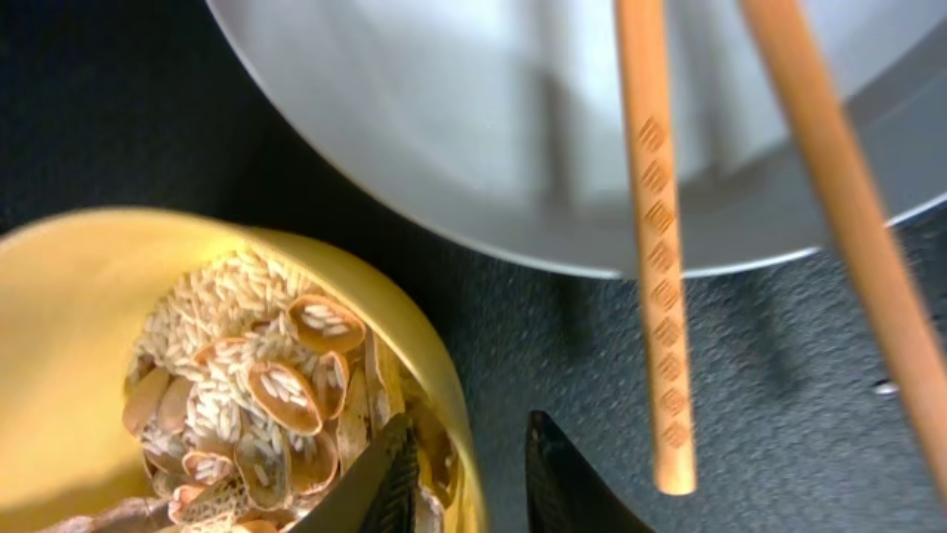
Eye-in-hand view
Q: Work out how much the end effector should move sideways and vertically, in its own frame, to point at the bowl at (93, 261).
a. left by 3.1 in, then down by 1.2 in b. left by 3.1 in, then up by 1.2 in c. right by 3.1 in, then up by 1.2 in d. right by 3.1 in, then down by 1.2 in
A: b.
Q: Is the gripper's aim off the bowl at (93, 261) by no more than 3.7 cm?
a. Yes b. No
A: b.
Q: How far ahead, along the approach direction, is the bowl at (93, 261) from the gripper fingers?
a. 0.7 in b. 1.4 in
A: a.
